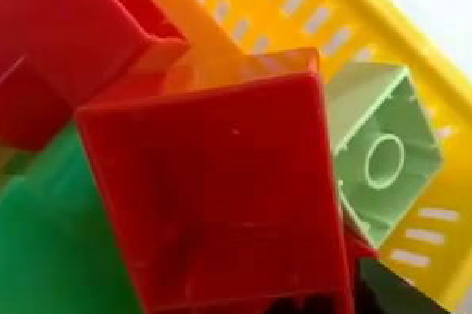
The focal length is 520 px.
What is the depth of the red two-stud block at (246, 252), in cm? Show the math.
Actual size ≈ 3.2 cm
Opposite edges: (129, 270), (343, 239)
Apparent size = √((343 − 129)² + (270 − 239)²) = 216 px
Distance from the camera = focal length × actual size / apparent size = 520 × 3.2 / 216 = 7.7 cm
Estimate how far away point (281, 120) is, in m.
0.07
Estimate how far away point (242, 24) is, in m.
0.13
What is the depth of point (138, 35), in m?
0.08
